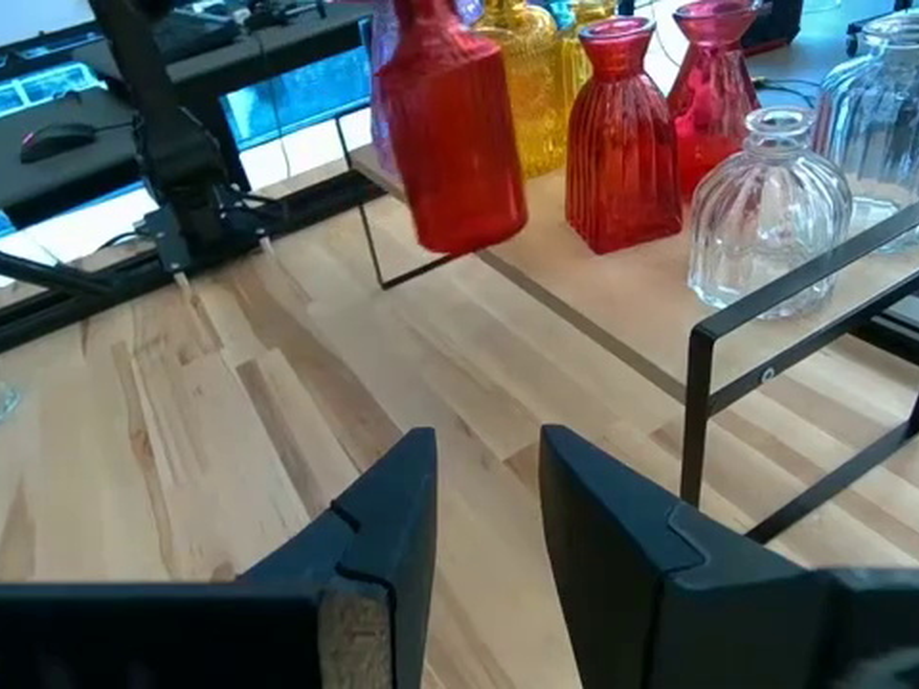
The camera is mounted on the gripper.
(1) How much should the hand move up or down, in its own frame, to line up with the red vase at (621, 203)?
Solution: Looks like 1.0 centimetres up.
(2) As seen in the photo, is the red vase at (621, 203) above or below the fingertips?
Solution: The red vase at (621, 203) appears above the fingertips in the photo.
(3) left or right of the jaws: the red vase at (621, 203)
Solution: My answer: right.
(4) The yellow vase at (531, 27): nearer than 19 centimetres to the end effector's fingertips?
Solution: Nope.
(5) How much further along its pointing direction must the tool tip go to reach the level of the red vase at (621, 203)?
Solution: 24.7 centimetres from the fingertips.
